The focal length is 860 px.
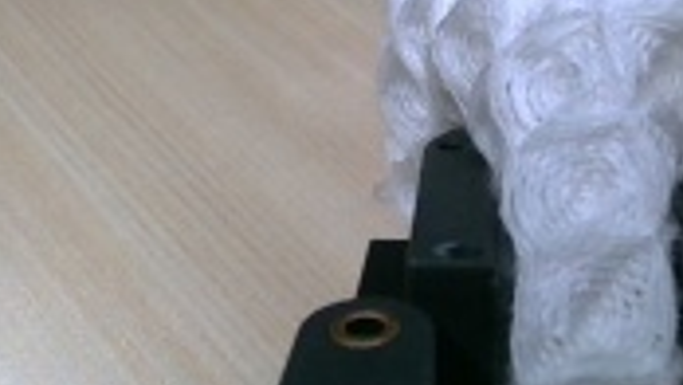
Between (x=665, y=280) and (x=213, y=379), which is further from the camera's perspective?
(x=213, y=379)

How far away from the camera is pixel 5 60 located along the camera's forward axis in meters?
0.203

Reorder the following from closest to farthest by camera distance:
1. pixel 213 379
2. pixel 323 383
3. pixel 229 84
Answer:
pixel 323 383
pixel 213 379
pixel 229 84

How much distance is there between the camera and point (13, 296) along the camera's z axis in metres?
0.175

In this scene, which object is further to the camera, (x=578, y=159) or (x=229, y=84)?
(x=229, y=84)

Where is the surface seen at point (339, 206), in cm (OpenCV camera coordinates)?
(0.0, 0.3, 17.7)

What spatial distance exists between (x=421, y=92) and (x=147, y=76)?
0.361 feet

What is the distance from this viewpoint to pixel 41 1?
0.695 ft

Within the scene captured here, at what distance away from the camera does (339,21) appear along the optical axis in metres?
0.201

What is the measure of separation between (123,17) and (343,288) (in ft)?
0.287

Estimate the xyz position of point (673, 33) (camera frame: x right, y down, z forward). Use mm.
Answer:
(33, -16, 80)

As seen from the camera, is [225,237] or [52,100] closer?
[225,237]

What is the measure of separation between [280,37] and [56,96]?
5.0cm

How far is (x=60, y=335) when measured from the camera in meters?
0.170

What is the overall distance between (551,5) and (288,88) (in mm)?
113

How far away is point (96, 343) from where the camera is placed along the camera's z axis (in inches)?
6.62

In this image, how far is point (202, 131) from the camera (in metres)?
0.189

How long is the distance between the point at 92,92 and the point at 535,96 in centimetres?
13.7

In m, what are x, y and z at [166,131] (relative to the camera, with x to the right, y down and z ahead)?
(-0.036, -0.013, 0.190)

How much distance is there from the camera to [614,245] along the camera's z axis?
7.2 centimetres

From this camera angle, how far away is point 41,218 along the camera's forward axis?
18.3 centimetres

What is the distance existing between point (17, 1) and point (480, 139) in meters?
0.159

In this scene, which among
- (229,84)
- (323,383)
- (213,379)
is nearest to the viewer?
(323,383)
